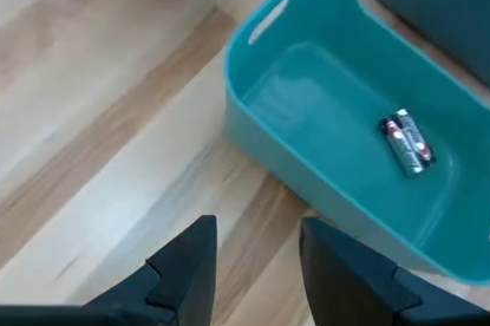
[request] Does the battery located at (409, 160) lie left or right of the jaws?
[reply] right
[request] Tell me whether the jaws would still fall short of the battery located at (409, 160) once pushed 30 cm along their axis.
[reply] no
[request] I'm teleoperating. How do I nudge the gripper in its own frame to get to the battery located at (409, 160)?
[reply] 12.8 cm right, 3.4 cm down, 17.7 cm forward
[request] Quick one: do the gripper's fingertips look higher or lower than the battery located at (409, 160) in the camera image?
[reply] lower
